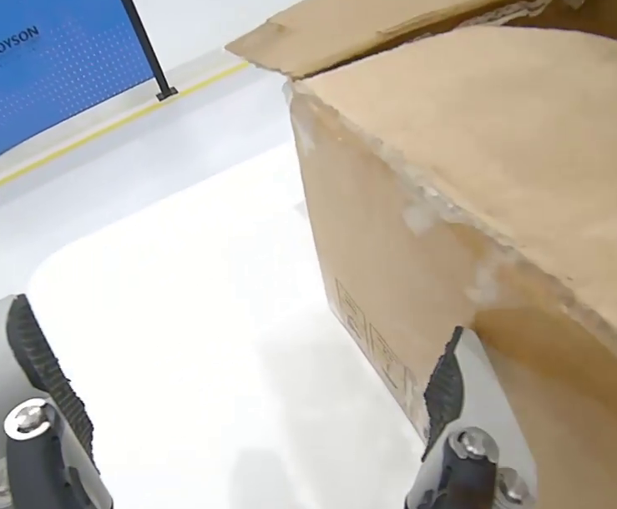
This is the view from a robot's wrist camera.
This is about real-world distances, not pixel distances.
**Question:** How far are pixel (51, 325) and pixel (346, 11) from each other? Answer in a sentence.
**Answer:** distance from pixel (51, 325) to pixel (346, 11) is roughly 13.4 inches

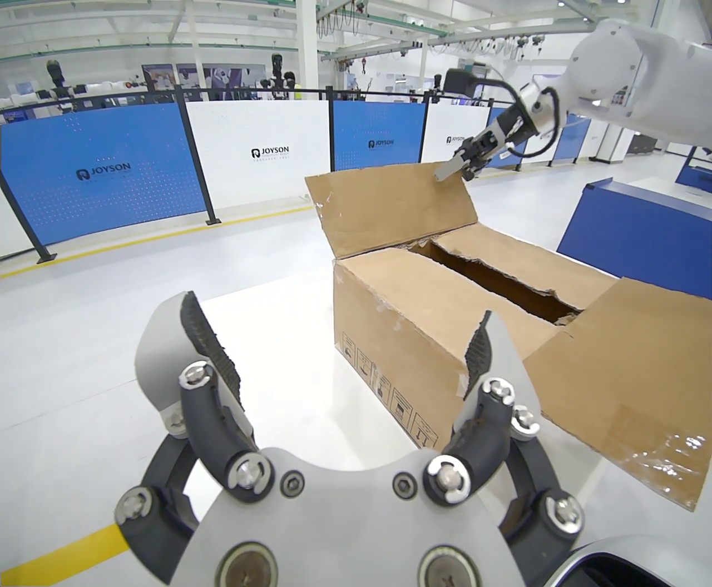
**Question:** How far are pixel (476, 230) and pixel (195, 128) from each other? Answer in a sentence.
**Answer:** distance from pixel (476, 230) to pixel (195, 128) is roughly 107.3 inches

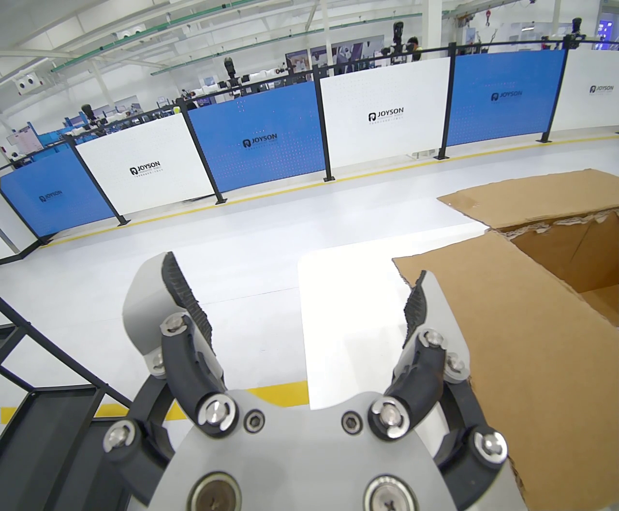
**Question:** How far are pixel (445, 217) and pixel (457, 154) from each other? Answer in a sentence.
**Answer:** distance from pixel (445, 217) to pixel (457, 154) is roughly 67.4 inches

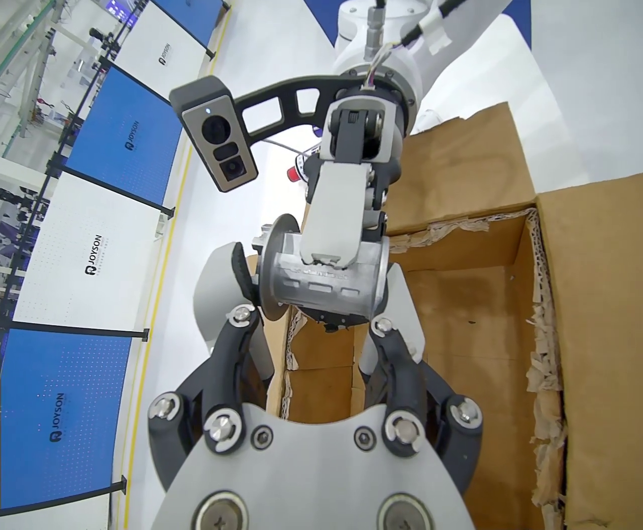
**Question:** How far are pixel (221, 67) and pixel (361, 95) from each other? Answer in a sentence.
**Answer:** distance from pixel (221, 67) to pixel (361, 95) is roughly 170.5 inches

